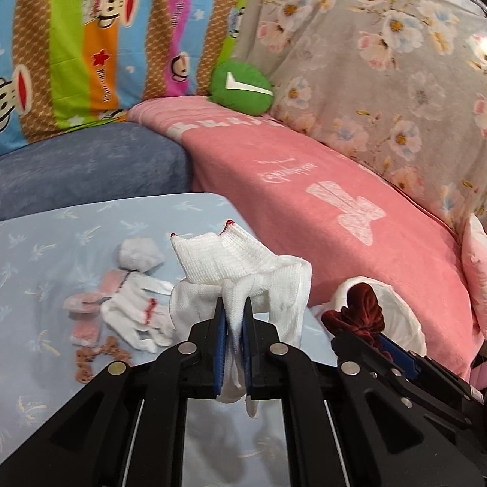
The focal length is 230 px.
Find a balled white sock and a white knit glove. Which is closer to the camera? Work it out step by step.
Balled white sock: at (139, 255), depth ≈ 29.0 cm
White knit glove: at (250, 259), depth ≈ 13.6 cm
Compare the depths: 13.6 < 29.0
Closer: white knit glove
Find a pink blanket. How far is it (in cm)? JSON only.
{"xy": [324, 195], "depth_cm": 55.7}
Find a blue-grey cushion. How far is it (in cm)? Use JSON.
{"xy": [81, 176], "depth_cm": 46.9}
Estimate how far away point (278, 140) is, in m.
0.809
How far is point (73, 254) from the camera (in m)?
0.301
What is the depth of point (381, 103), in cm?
69.4
